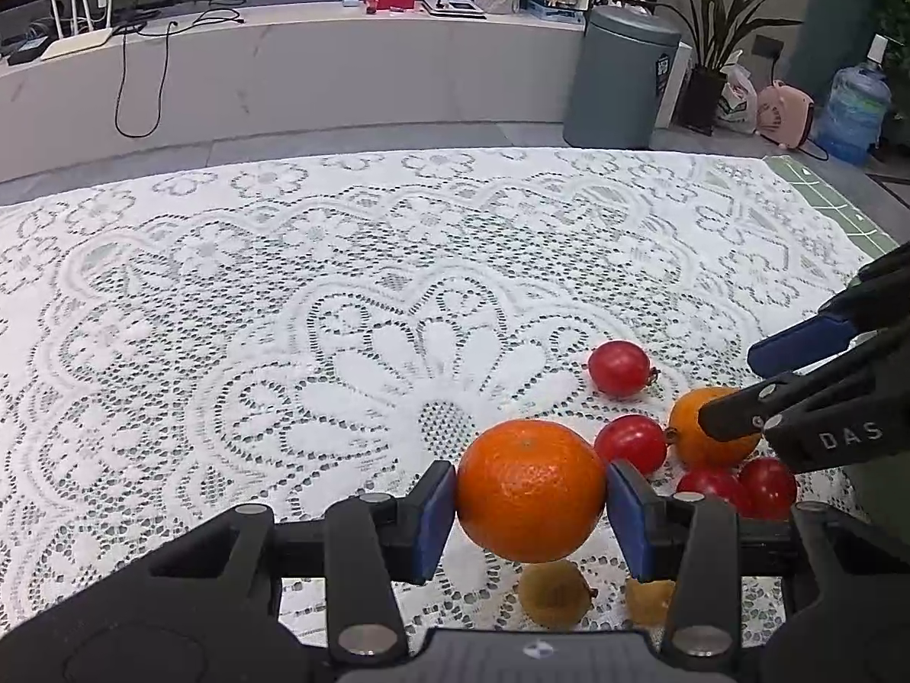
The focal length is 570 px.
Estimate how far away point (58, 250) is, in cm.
29.3
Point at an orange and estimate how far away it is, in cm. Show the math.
Pixel: (532, 481)
Edges: (530, 420), (530, 562)
Size in the image = 562 − 420 = 142 px
Real size ≈ 3.7 cm
Depth = focal length × real size ÷ size in the image = 570 × 3.7 ÷ 142 = 14.9 cm
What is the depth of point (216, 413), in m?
0.24
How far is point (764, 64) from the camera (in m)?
2.08
